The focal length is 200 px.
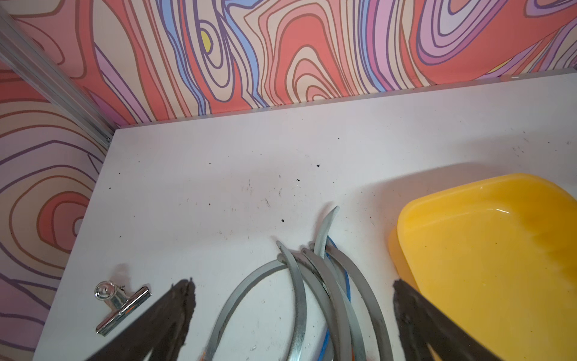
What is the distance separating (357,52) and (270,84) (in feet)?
0.625

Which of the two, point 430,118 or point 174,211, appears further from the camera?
point 430,118

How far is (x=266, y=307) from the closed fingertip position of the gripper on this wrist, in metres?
0.211

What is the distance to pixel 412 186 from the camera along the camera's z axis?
1.155 feet

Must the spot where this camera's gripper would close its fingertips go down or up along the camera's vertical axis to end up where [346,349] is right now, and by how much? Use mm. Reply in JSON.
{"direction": "down", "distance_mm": 145}

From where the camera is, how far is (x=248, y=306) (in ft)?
0.891

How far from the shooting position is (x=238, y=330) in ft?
0.849

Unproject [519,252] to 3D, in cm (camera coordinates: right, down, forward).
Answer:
(33.5, 10.2, 29.2)

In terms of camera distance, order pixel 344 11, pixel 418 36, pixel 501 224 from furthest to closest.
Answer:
pixel 418 36 → pixel 344 11 → pixel 501 224

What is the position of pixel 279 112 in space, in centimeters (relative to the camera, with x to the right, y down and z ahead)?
(-1.9, -13.5, 44.6)

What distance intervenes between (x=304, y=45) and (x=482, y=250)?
431 millimetres

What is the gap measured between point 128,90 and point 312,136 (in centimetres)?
37.1

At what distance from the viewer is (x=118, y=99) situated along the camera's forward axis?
403 millimetres

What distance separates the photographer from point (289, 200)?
1.132 ft

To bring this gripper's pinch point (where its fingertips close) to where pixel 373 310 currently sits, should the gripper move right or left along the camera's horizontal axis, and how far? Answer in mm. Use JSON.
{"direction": "right", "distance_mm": 108}

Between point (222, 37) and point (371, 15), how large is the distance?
0.273 m

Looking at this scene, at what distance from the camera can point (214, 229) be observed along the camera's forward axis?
322mm

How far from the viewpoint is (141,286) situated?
0.930ft

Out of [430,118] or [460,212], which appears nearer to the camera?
[460,212]

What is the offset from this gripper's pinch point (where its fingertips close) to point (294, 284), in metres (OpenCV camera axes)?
(0.008, 0.088, 0.184)

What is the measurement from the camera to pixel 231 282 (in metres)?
0.286

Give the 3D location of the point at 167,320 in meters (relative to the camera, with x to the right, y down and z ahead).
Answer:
(-0.046, 0.051, 0.077)

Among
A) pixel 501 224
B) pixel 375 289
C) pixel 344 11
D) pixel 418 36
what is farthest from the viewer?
pixel 418 36

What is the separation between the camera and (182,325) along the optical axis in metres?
0.087

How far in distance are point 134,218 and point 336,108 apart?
433 mm

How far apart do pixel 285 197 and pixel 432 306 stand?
0.280m
